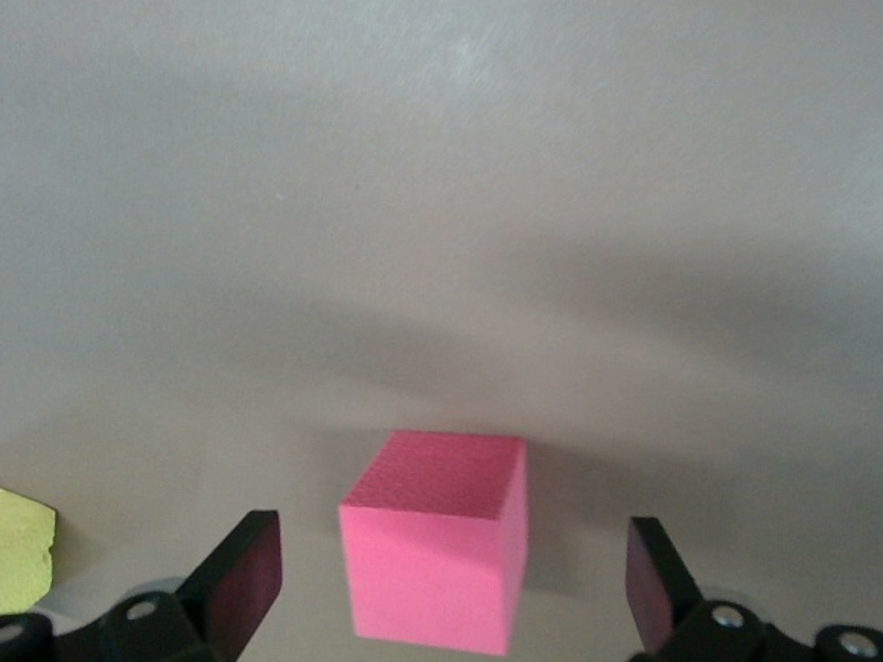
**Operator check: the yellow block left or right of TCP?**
left

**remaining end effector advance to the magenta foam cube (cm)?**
4.3

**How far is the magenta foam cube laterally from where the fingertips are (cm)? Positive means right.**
-1.0

